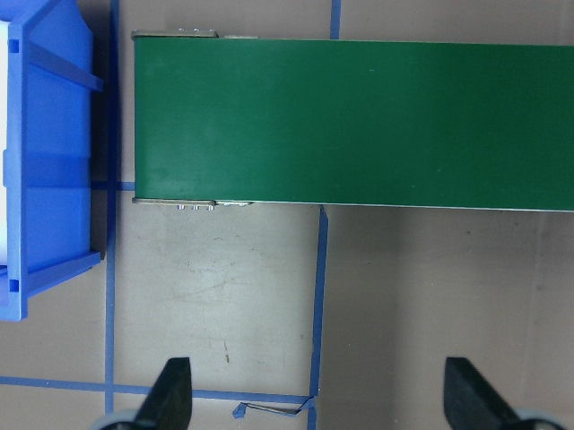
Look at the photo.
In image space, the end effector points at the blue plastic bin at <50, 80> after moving up.
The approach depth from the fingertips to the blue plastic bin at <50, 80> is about 226 mm.
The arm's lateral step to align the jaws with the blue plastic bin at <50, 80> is 227 mm left.
